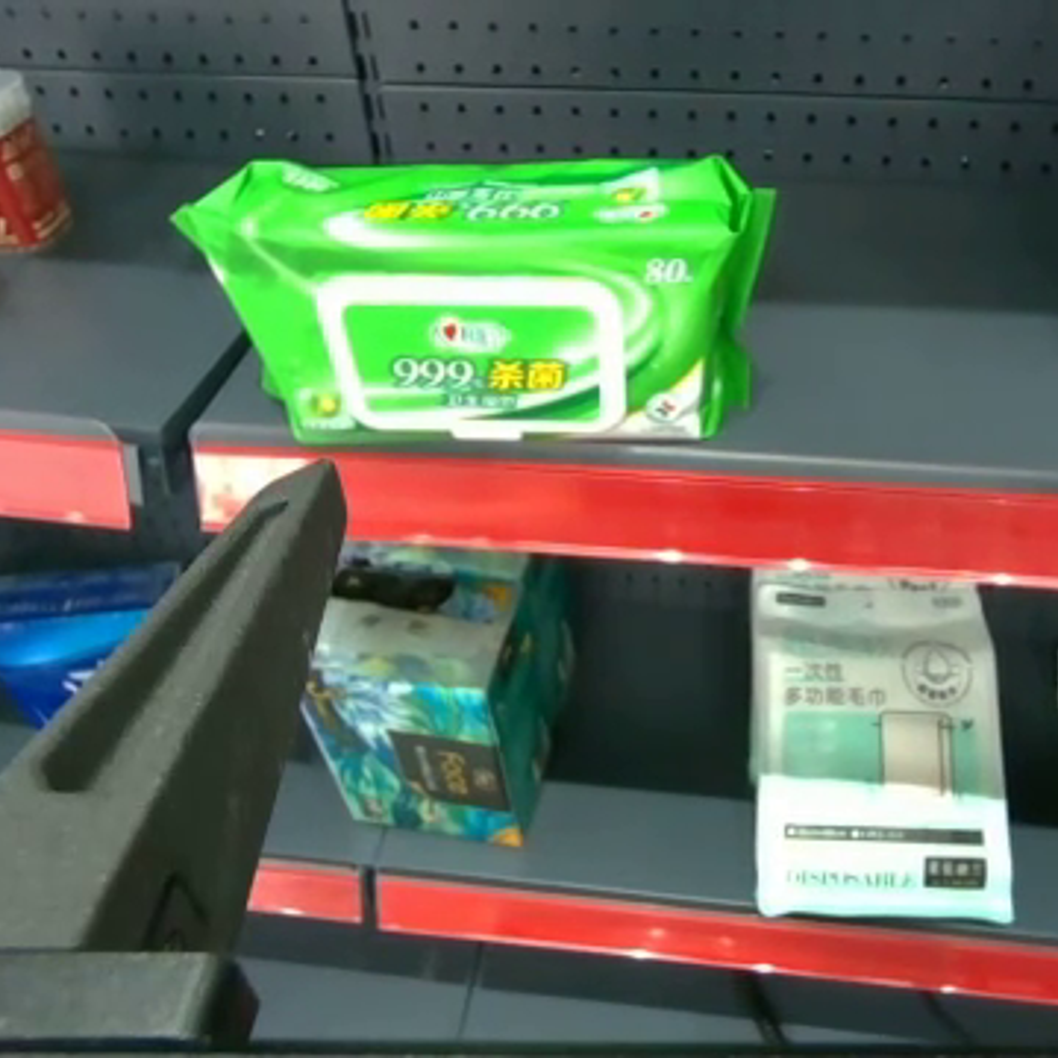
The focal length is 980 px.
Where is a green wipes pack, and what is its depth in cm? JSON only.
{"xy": [501, 304], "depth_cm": 34.7}
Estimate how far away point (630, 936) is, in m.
0.665
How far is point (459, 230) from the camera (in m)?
0.342
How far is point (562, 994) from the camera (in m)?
0.965
